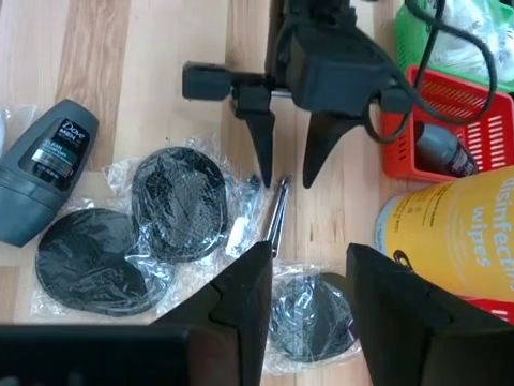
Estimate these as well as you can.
the grey-black deodorant stick @ column 35, row 173 left-right offset from the fingertips (cm; use signs: + is right) ... -16.8
the grey-black deodorant stick @ column 35, row 173 depth along approach from the fingertips (cm) ... 11.9
